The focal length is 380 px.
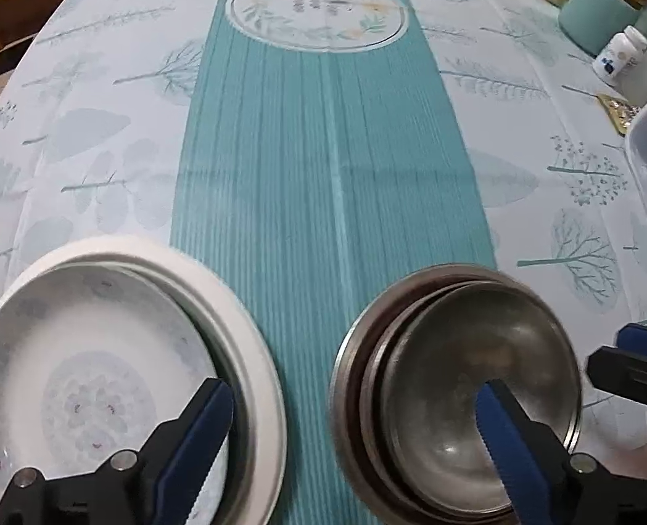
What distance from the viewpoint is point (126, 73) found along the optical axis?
0.30 meters

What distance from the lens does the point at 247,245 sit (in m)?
0.24

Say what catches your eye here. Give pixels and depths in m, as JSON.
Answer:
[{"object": "teal container", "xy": [599, 13], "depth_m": 0.361}, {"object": "pill bottle", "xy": [621, 53], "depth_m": 0.348}]

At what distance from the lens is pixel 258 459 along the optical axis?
0.594 feet

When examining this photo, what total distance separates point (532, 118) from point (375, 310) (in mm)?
298

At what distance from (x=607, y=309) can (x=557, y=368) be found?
0.516ft

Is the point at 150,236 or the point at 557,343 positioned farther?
the point at 150,236

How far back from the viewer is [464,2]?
1.351 feet

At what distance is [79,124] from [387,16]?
0.34 m

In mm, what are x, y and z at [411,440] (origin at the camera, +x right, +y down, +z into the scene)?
(36, 75, 145)

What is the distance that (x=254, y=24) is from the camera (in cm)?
33.5

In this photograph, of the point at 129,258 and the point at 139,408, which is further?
the point at 129,258

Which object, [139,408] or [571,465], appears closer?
[571,465]

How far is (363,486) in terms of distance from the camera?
5.98 inches

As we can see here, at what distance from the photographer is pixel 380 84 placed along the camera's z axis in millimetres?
316

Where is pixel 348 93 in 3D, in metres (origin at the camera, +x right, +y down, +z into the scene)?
(0.020, -0.147, 0.306)

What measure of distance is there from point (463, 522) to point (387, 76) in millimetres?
352

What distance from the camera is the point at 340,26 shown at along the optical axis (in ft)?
1.14
